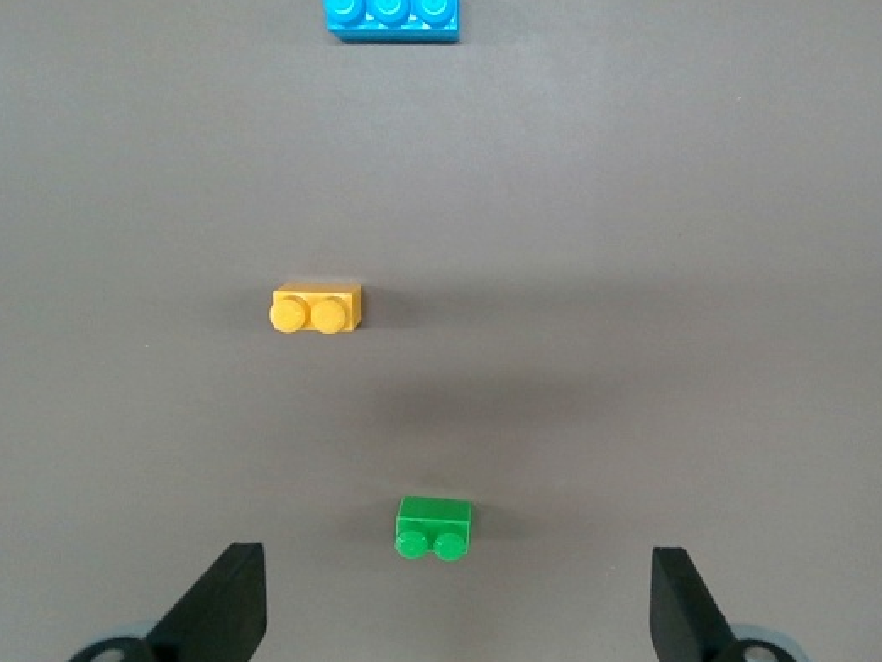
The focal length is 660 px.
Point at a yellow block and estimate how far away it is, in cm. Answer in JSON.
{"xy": [303, 307], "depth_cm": 50.1}
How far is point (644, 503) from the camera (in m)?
0.60
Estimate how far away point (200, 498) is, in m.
0.59
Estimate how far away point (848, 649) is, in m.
0.65
